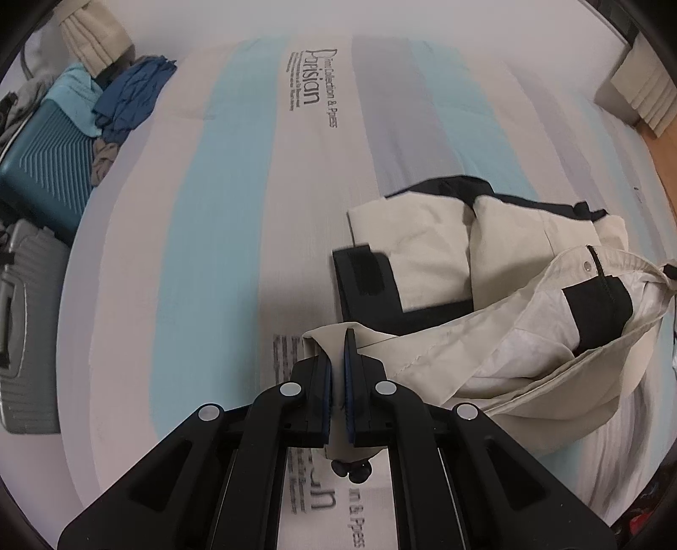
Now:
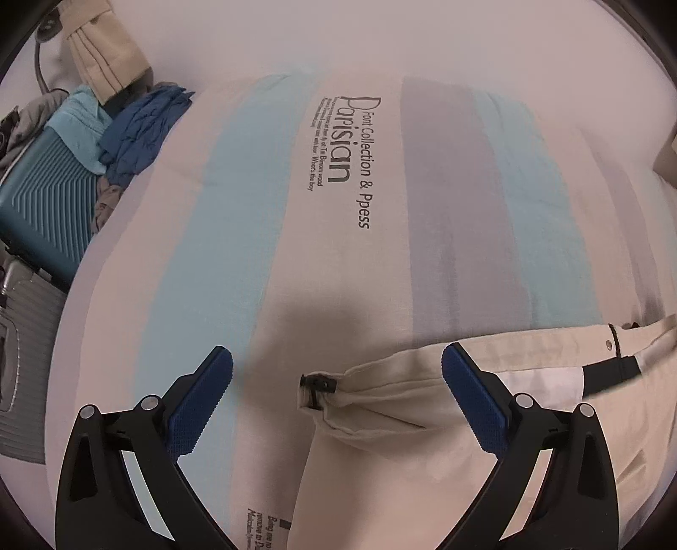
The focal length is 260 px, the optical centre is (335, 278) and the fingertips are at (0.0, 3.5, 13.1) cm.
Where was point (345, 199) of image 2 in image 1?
[318, 113]
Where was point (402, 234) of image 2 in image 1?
[361, 130]
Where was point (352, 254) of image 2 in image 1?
[326, 144]
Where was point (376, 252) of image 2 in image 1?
[344, 142]
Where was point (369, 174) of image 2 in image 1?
[333, 96]
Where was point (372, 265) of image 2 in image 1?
[342, 149]
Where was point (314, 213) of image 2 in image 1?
[296, 126]
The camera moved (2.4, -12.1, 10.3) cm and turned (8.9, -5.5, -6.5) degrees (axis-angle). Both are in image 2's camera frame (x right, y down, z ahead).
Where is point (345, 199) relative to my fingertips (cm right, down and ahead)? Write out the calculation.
Same point in image 1: (318, 113)
Lens distortion: too large to triangulate
Depth: about 31.7 cm
Right of the camera: about 1.3 cm
Down from the camera: about -10.0 cm
From the fingertips = (right, down, depth) - fingertips = (1.3, -10.0, 31.7) - (0.0, 3.5, 13.1) = (1.3, -13.5, 18.6) cm
Would the fingertips close on that exact spot? no
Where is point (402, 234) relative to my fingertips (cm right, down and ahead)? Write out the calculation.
Same point in image 1: (361, 130)
Lens distortion: too large to triangulate
Depth: about 29.2 cm
Right of the camera: about 7.8 cm
Down from the camera: about -5.1 cm
From the fingertips = (right, down, depth) - fingertips = (7.8, -5.1, 29.2) - (0.0, 3.5, 13.1) = (7.8, -8.6, 16.1) cm
Would the fingertips close on that exact spot? no
